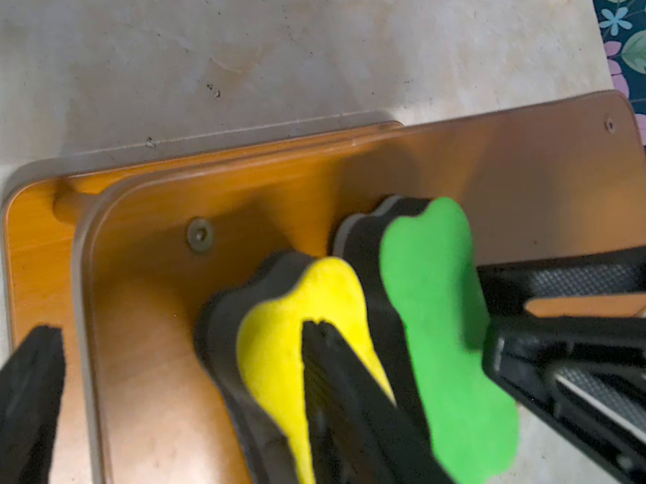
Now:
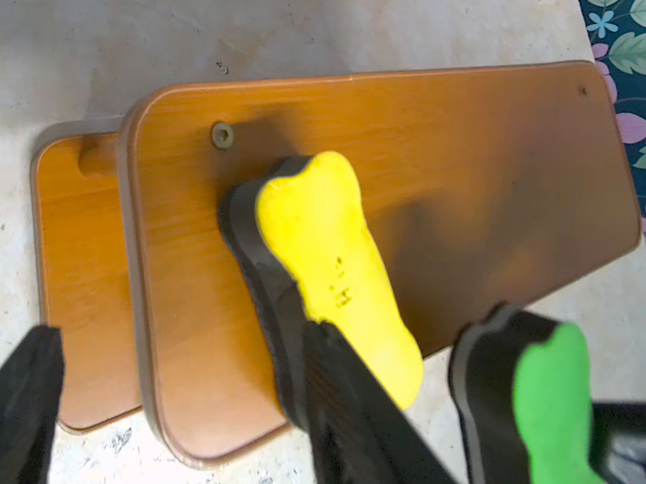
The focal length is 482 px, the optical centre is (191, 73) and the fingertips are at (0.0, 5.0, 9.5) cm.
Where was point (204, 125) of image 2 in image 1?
[178, 224]
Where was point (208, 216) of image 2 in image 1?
[182, 338]
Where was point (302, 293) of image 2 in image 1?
[293, 451]
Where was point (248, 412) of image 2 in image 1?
out of view
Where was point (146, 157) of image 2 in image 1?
[107, 274]
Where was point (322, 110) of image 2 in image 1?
[318, 187]
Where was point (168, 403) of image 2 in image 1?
out of view
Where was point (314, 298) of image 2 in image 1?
[306, 461]
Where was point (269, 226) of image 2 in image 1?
[253, 370]
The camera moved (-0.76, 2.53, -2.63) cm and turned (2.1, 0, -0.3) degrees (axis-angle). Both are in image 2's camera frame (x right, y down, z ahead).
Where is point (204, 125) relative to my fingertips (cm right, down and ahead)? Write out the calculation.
In image 1: (178, 224)
Lens distortion: small
With the camera's turn undone = (178, 224) rotated by (-2.1, 0, 0.3) degrees = (177, 244)
Shift in y = 244 - 125 = 119 px
Pixels from centre = 244 - 73 = 171 px
Depth = (focal length * move down - pixels from centre * move ahead) / shift = (482 * 2.53 - 171 * (-2.63)) / 119 = (1219.46 - (-449.73)) / 119 = 1669.19 / 119 = 14.0 cm
Right of the camera = (x - centre x) * depth / focal length = (204 - 191) * 14.0 / 482 = 0.4 cm
Down from the camera = (y - centre y) * depth / focal length = (125 - 73) * 14.0 / 482 = 1.5 cm
From the fingertips = (right, down, depth) - fingertips = (0.4, 1.5, 14.0) - (0.0, 5.0, 9.5) = (0.4, -3.5, 4.5) cm
Between the fingers? no
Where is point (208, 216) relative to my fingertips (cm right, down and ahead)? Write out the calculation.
In image 1: (182, 338)
Lens distortion: small
With the camera's turn undone = (182, 338) rotated by (-2.1, 0, 0.3) degrees = (180, 361)
Shift in y = 361 - 216 = 145 px
Pixels from centre = 361 - 73 = 288 px
Depth = (focal length * move down - pixels from centre * move ahead) / shift = (482 * 2.53 - 288 * (-2.63)) / 145 = (1219.46 - (-757.44)) / 145 = 1976.9 / 145 = 13.6 cm
Right of the camera ~ 0.5 cm
Down from the camera ~ 3.8 cm
From the fingertips = (right, down, depth) - fingertips = (0.5, 3.8, 13.6) - (0.0, 5.0, 9.5) = (0.5, -1.2, 4.1) cm
Between the fingers? no
